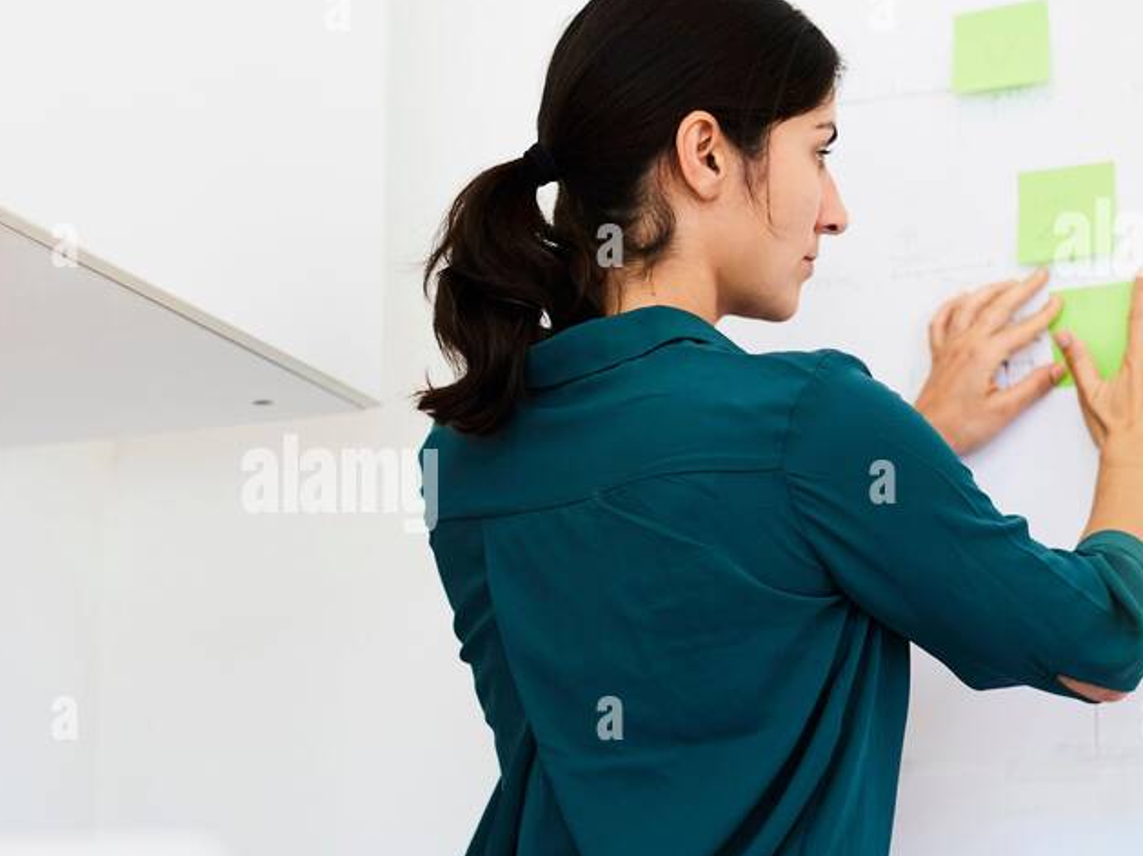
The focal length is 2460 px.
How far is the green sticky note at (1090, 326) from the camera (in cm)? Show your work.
Opposite edges: (1109, 281), (1109, 378)
True span ~ 7.7 cm
Span in the image = 378 - 281 = 97 px
Distance from the camera = focal length * true span / span in the image = 2460 * 7.7 / 97 = 195.3 cm
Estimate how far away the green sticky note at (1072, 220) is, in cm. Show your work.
Opposite edges: (1067, 166), (1067, 264)
True span ~ 8.0 cm
Span in the image = 264 - 166 = 98 px
Distance from the camera = focal length * true span / span in the image = 2460 * 8.0 / 98 = 200.8 cm
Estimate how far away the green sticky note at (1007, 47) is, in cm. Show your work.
Opposite edges: (951, 47), (1051, 47)
True span ~ 8.4 cm
Span in the image = 1051 - 951 = 100 px
Distance from the camera = focal length * true span / span in the image = 2460 * 8.4 / 100 = 206.6 cm
